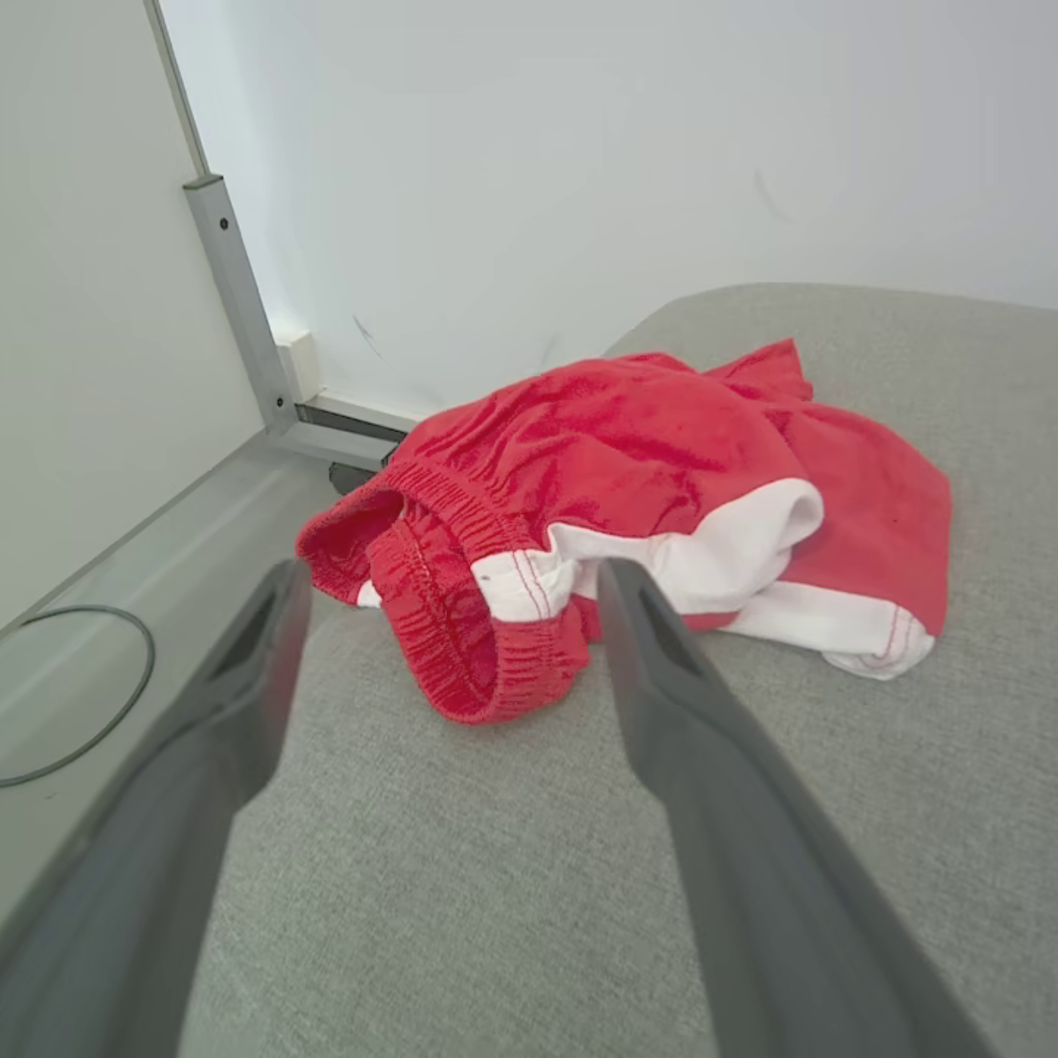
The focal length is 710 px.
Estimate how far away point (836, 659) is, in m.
0.21
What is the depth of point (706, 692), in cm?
7.8
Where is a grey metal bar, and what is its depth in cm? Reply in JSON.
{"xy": [215, 218], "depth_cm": 72.7}
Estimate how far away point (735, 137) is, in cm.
52.4
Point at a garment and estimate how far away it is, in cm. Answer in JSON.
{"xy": [659, 465], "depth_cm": 25.9}
